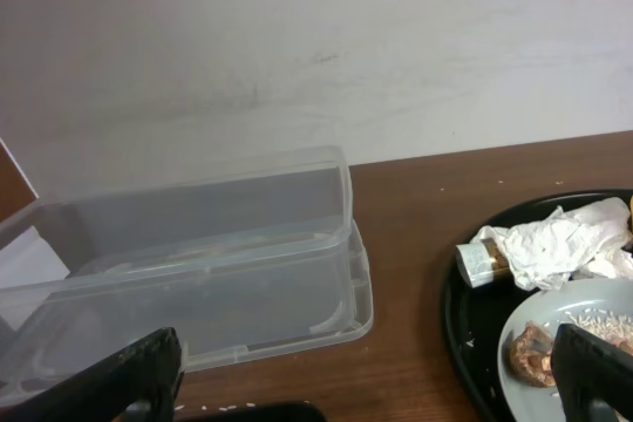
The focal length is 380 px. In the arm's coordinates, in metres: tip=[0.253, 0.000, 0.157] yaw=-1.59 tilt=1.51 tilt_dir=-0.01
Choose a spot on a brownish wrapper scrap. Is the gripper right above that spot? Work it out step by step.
Brownish wrapper scrap: at (487, 253)
Where the gripper would land: below the image
Gap right in the image: about 0.087 m
Gap up in the image: about 0.206 m
Image right, in the arm's axes = (cos(yaw), sin(yaw)) = (cos(-1.59), sin(-1.59)) = (-0.019, -1.000)
Image up, in the arm's axes = (-sin(yaw), cos(yaw)) = (1.000, -0.019)
Move = gap right * image right + gap up * image up = 0.087 * (-0.019, -1.000) + 0.206 * (1.000, -0.019) = (0.204, -0.091) m
Target = tip + move = (0.253, 0.000) + (0.204, -0.091) = (0.457, -0.091) m
Length of the move = sqrt(0.204^2 + (-0.091)^2) = 0.223 m
Lined up (within 0.02 m)? 0.223 >= 0.02, so no
